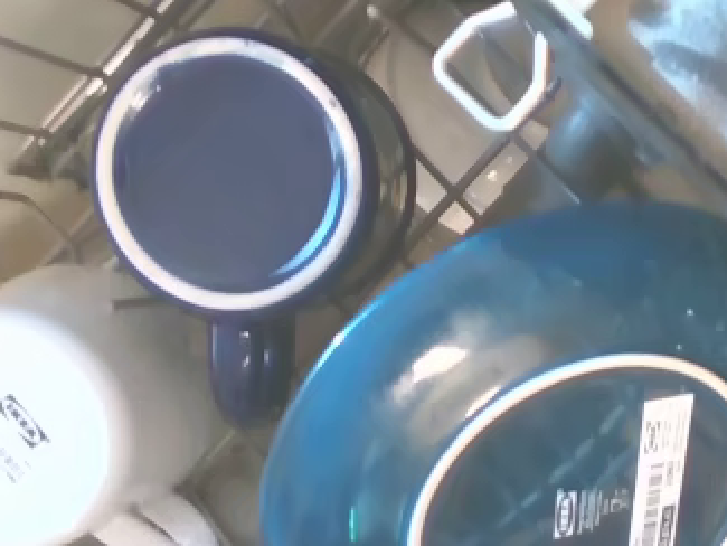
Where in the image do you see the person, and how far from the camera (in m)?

Not in this picture

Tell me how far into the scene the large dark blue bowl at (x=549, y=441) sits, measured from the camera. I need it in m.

0.399

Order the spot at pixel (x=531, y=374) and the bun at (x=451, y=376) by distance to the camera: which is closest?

Bun not found

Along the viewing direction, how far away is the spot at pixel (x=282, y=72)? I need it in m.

0.450

